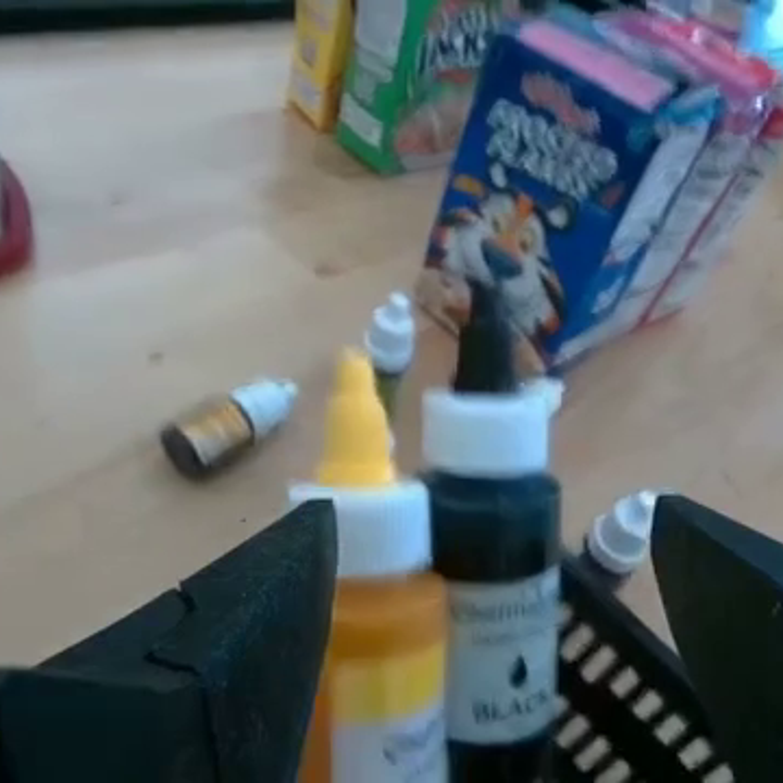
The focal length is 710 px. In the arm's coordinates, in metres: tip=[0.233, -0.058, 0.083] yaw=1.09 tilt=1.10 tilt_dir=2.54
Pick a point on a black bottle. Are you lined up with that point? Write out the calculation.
Black bottle: at (490, 568)
Spot straight below the gripper: (447, 598)
Gap right in the picture ≈ 0.010 m
Gap up in the picture ≈ 0.009 m
Picture right, in the arm's axes = (cos(yaw), sin(yaw)) = (cos(1.09), sin(1.09)) = (0.462, 0.887)
Picture up, in the arm's axes = (-sin(yaw), cos(yaw)) = (-0.887, 0.462)
Move = gap right · picture right + gap up · picture up = 0.010 · (0.462, 0.887) + 0.009 · (-0.887, 0.462) = (-0.003, 0.013) m
Target = tip + move = (0.233, -0.058) + (-0.003, 0.013) = (0.230, -0.045) m
Distance to move = √((-0.003)² + 0.013²) = 0.013 m
Lined up (within 0.02 m)? 0.013 < 0.02, so yes
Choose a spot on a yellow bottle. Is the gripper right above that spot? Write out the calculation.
Yellow bottle: at (366, 586)
Spot straight below the gripper: (447, 598)
Gap right in the picture ≈ -0.015 m
Gap up in the picture ≈ -0.001 m
Picture right, in the arm's axes = (cos(yaw), sin(yaw)) = (cos(1.09), sin(1.09)) = (0.462, 0.887)
Picture up, in the arm's axes = (-sin(yaw), cos(yaw)) = (-0.887, 0.462)
Move = gap right · picture right + gap up · picture up = -0.015 · (0.462, 0.887) + (-0.001) · (-0.887, 0.462) = (-0.006, -0.014) m
Target = tip + move = (0.233, -0.058) + (-0.006, -0.014) = (0.227, -0.072) m
Distance to move = √((-0.006)² + (-0.014)²) = 0.015 m
Lined up (within 0.02 m)? 0.015 < 0.02, so yes
